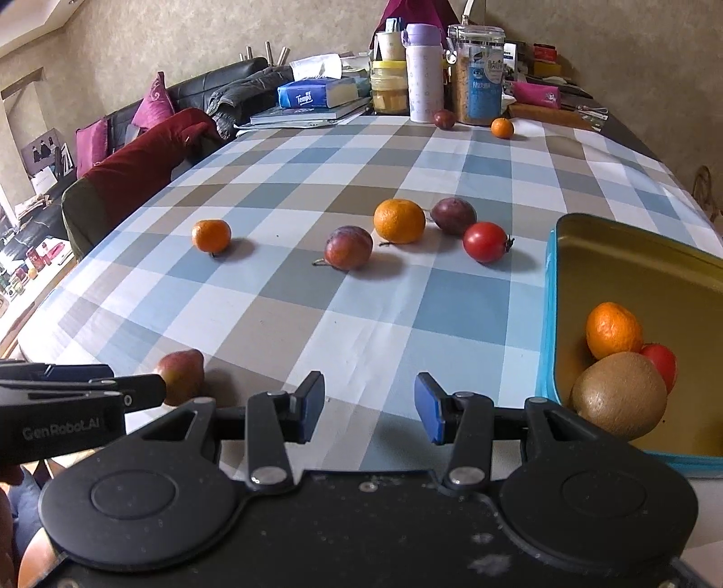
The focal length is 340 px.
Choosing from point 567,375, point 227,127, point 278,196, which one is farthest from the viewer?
point 227,127

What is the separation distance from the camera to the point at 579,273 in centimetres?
24.4

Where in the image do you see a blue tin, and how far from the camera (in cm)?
(549, 317), 18.8 cm

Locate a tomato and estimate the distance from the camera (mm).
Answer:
(486, 242), 249 mm

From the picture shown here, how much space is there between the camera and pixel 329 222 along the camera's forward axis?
33.5 centimetres

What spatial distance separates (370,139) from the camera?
0.510 metres

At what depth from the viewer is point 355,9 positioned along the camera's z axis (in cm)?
126.1

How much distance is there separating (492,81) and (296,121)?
41.2cm

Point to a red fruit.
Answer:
(662, 362)

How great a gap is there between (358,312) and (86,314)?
30.9cm

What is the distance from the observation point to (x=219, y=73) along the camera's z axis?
1.557 metres

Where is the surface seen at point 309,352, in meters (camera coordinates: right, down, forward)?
(-0.041, 0.037, 0.221)

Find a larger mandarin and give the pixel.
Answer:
(399,220)

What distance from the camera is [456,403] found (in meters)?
0.095

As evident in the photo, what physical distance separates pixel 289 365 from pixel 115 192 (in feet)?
1.747

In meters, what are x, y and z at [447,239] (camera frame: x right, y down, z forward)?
(0.069, -0.052, 0.296)

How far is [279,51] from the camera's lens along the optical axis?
5.031 feet

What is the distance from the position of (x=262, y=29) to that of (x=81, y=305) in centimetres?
198.6

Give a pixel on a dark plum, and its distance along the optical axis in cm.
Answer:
(453, 216), 27.9 cm

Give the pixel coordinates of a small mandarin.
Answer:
[502,128]

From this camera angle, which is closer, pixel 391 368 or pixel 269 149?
pixel 391 368

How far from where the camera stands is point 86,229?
0.418 meters

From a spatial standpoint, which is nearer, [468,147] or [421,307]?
[421,307]
